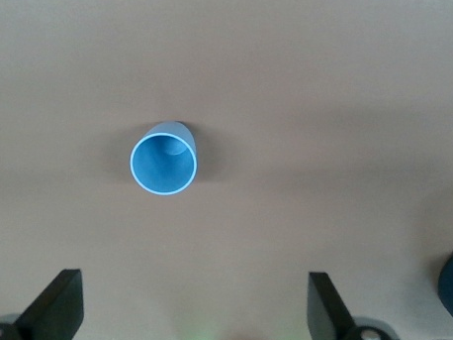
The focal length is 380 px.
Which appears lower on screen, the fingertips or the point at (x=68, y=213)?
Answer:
The fingertips.
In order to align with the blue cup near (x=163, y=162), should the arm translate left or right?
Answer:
Left.
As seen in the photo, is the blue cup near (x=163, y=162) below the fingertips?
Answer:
No.
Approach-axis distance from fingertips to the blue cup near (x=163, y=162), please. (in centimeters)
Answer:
37.0 centimeters.
